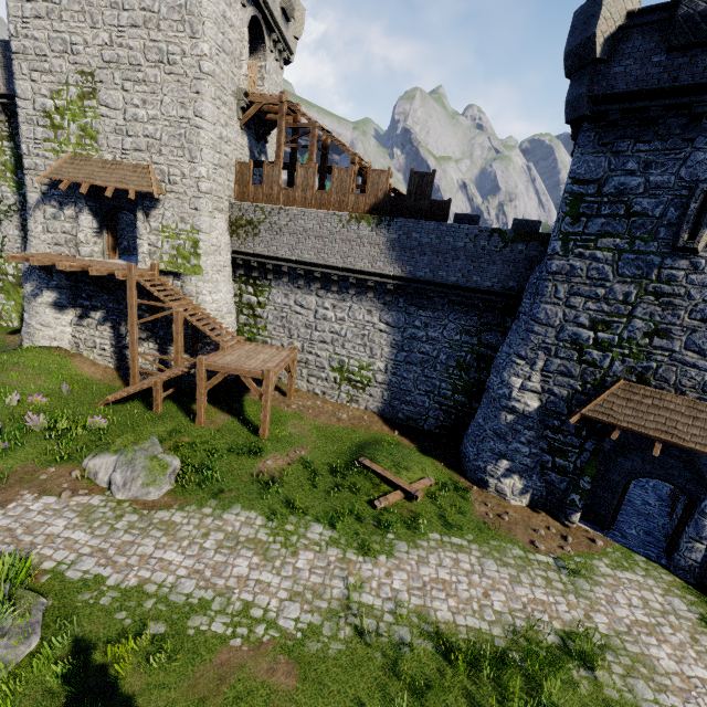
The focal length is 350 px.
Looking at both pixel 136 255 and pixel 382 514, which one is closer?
pixel 382 514

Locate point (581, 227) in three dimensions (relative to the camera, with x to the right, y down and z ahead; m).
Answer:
(7.79, -4.32, 12.07)

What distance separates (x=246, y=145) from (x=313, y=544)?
2084cm

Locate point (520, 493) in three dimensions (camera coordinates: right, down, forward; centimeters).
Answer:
(664, 554, 1402)

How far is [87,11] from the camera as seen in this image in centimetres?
1573

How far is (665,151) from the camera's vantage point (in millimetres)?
10594

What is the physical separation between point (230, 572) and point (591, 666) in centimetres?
925

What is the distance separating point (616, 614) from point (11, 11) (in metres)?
33.0

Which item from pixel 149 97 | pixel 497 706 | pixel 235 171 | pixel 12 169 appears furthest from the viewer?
pixel 12 169

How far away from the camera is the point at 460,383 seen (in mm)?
17234

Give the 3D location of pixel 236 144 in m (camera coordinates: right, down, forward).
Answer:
(-6.34, -11.39, 19.23)

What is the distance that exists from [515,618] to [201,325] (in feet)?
58.0

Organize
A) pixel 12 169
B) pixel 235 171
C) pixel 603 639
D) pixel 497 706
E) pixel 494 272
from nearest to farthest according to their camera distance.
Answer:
pixel 497 706
pixel 603 639
pixel 494 272
pixel 235 171
pixel 12 169

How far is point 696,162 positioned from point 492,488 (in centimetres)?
1259

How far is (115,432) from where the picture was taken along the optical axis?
14953 millimetres

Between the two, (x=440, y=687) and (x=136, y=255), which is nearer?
(x=440, y=687)

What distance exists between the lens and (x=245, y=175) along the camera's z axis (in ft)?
63.6

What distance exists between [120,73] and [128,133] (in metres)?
2.43

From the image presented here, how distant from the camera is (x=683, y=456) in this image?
456 inches

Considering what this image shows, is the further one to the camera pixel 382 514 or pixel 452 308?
pixel 452 308

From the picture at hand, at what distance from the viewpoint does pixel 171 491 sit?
1217 cm

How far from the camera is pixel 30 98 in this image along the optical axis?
16969 millimetres

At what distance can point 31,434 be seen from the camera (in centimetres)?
1372
